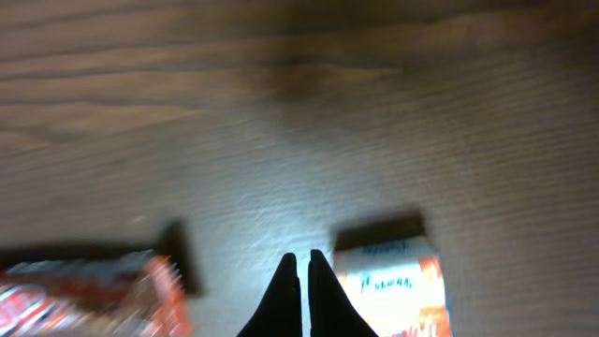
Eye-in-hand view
- the spot at pixel (x=168, y=121) depth (from camera): 169 millimetres.
- the spot at pixel (x=348, y=176) z-depth: 170 millimetres.
- the spot at pixel (x=322, y=73) depth: 160 millimetres.
